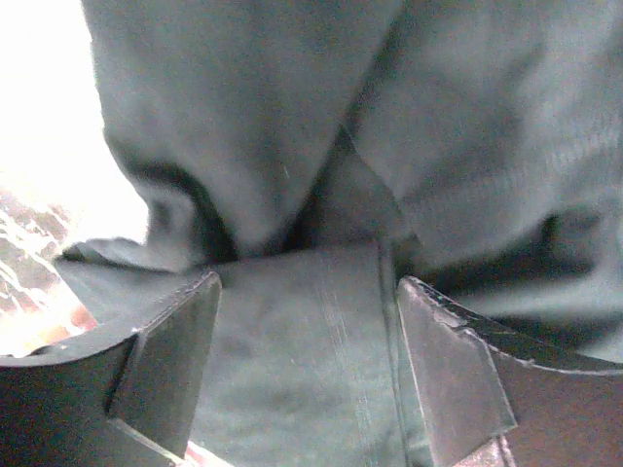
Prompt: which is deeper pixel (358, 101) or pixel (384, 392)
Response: Pixel (384, 392) is the farther one.

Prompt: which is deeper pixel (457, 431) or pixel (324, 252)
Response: Pixel (324, 252) is the farther one.

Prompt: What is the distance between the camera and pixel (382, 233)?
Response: Roughly 6.3 inches.

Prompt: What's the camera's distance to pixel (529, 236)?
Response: Depth: 5.6 inches.

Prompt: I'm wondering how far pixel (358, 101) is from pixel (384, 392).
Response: Looks like 5.7 inches.

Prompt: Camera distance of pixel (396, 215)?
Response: 6.2 inches or so.

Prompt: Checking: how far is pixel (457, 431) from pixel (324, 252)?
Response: Somewhere around 3.4 inches.

